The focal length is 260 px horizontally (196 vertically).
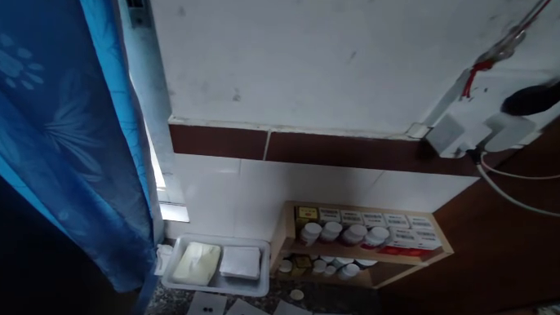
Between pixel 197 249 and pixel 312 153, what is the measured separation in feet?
1.51

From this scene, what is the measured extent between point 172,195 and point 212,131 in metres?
0.34

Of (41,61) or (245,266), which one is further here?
(245,266)

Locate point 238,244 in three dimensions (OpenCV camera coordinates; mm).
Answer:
(-113, 330, 687)

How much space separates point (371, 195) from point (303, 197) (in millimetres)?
128

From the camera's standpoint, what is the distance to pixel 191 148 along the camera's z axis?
449 millimetres

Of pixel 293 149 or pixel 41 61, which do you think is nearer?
pixel 41 61

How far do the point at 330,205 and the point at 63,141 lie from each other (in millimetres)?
485

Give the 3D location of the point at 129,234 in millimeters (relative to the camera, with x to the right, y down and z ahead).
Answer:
(-413, 276, 617)

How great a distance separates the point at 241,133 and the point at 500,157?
0.40 metres

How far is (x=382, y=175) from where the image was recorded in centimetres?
51.0

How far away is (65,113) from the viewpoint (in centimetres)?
25.7

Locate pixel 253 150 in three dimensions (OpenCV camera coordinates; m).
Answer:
(-0.046, -0.015, 0.455)

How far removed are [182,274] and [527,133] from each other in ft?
2.25

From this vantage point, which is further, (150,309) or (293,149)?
(150,309)

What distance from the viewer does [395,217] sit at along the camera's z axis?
1.822ft

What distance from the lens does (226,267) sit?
0.62 m

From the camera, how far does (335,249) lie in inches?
21.33

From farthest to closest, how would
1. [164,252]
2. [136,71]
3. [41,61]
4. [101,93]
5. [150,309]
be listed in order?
[164,252] > [150,309] > [136,71] > [101,93] > [41,61]

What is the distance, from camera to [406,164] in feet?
1.54

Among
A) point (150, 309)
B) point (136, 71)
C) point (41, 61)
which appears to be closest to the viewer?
point (41, 61)

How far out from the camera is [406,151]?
459 mm

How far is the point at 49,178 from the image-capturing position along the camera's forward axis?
14.69 inches
